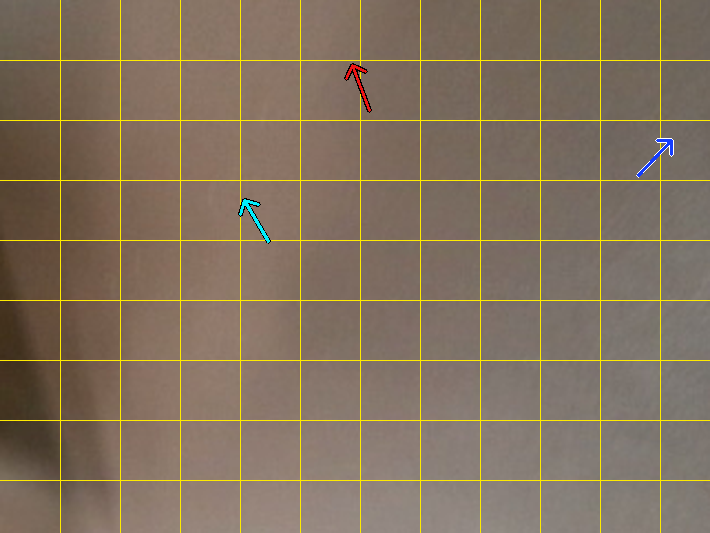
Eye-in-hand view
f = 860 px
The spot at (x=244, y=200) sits 291 mm from the camera.
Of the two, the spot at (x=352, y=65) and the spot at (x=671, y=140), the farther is the spot at (x=352, y=65).
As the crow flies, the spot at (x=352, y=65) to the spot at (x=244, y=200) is 68 mm.
